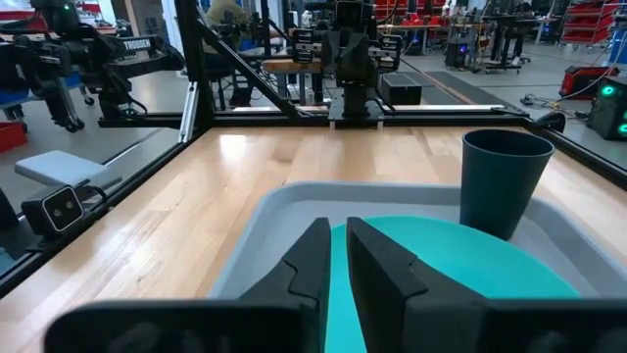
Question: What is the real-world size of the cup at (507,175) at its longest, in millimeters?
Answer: 113

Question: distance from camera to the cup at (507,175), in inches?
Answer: 11.8

